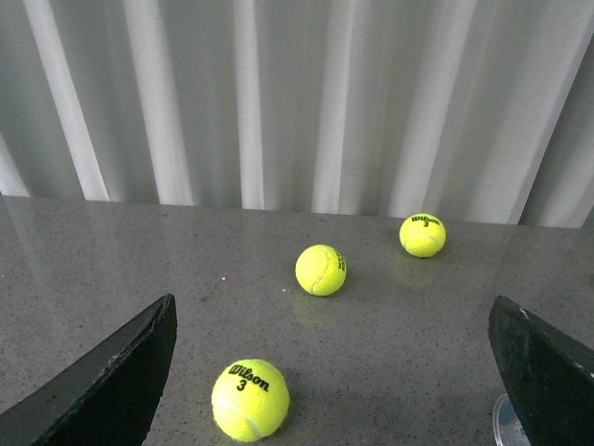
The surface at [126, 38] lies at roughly 57.9 centimetres from the camera.
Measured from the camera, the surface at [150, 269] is 54.2 centimetres away.
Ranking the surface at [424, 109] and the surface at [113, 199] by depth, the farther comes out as the surface at [113, 199].
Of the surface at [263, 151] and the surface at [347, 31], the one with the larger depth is the surface at [263, 151].
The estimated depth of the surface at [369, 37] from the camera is 55.6 centimetres.
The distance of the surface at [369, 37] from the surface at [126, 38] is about 36.4 centimetres.
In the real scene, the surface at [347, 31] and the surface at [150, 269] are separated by 43.8 centimetres, point to point.
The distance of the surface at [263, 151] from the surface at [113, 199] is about 31.0 centimetres.
